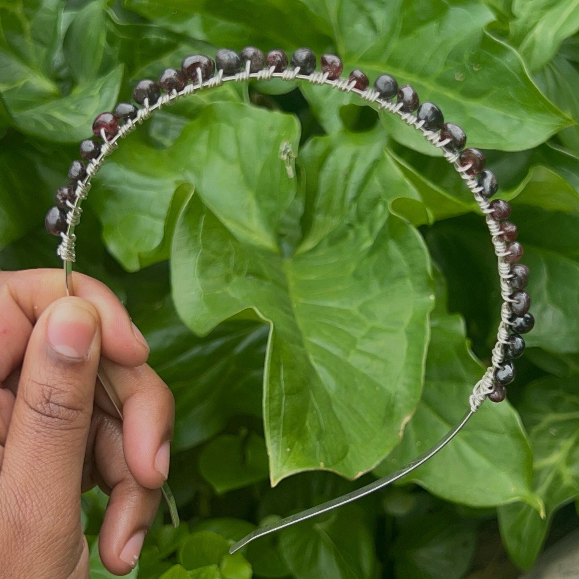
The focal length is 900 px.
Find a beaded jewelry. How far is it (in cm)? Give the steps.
Location: (386, 102)
Endpoints: (132, 95), (532, 327)
Span in pixels = sqrt((532 - 132)^2 + (327 - 95)^2) = 462 px
Physical span ≈ 12.9 cm
Distance from the camera = focal length * physical span / span in pixels = 900 * 12.9 / 462 = 25.1 cm
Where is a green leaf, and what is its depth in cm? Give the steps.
Location: (234, 461)
Endpoints: (201, 471), (266, 452)
Span in pixels = sqrt((266 - 201)^2 + (471 - 452)^2) = 68 px
Physical span ≈ 2.2 cm
Distance from the camera = focal length * physical span / span in pixels = 900 * 2.2 / 68 = 29.1 cm
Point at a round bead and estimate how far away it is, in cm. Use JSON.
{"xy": [196, 64], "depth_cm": 24.8}
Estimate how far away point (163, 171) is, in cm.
25.8
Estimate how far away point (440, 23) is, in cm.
25.7
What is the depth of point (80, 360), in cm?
22.6
